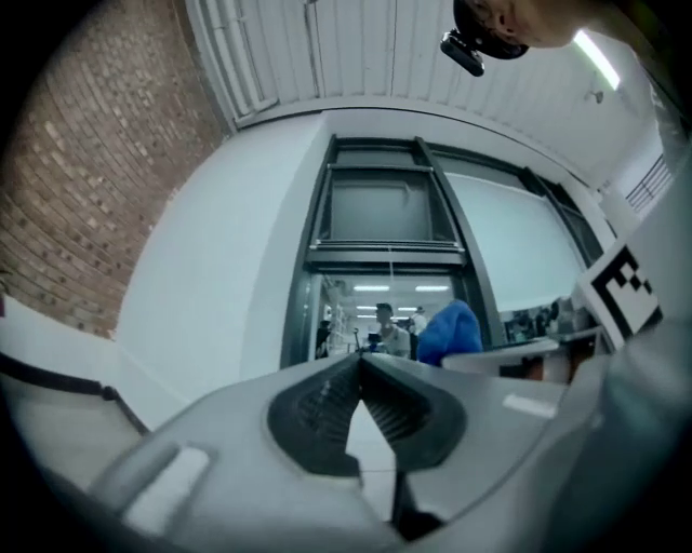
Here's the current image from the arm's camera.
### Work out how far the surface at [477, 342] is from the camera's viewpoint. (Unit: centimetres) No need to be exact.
About 11 cm

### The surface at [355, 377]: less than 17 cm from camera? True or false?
True

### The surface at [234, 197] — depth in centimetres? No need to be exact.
About 65 cm

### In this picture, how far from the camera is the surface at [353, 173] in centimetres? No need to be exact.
About 118 cm

